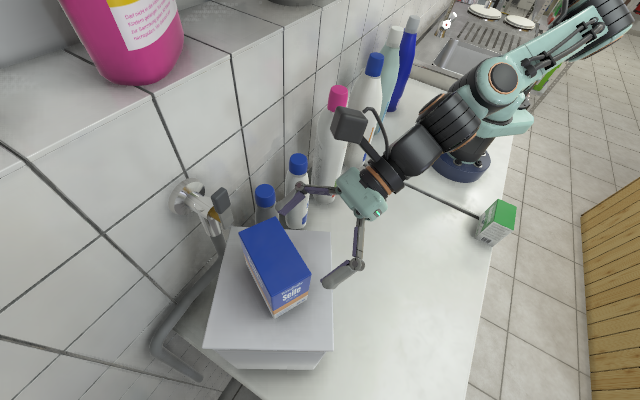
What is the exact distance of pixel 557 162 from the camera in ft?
7.450

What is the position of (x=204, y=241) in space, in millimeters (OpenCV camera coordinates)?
(-202, 72, 471)

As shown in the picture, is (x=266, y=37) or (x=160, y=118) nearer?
(x=160, y=118)

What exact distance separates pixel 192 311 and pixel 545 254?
2037 mm

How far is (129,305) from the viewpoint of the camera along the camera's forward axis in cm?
37.9

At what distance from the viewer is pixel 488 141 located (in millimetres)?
714

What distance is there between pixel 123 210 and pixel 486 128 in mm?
749

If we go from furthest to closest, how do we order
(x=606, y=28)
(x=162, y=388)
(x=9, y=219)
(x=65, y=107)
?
(x=162, y=388) → (x=606, y=28) → (x=65, y=107) → (x=9, y=219)

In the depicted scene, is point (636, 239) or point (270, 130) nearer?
point (270, 130)

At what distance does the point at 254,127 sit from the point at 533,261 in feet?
6.310

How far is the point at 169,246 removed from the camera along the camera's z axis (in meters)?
0.396

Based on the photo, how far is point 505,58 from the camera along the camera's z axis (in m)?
0.261

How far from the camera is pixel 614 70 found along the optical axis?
11.785 feet

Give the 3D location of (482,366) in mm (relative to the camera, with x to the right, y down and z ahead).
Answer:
(765, 783, 1271)

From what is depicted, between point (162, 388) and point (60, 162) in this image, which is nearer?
point (60, 162)

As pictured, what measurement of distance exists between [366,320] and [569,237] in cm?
201.2

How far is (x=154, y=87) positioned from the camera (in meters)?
0.272

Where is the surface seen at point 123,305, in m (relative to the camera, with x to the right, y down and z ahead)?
(-0.268, 0.144, 0.368)

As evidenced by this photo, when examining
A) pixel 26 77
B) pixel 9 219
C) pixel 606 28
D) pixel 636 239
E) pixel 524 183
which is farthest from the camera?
pixel 524 183

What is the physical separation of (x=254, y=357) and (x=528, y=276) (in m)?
1.814

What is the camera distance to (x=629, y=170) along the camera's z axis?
2301 mm

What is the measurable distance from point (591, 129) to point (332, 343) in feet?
11.893

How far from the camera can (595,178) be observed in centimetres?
219.1
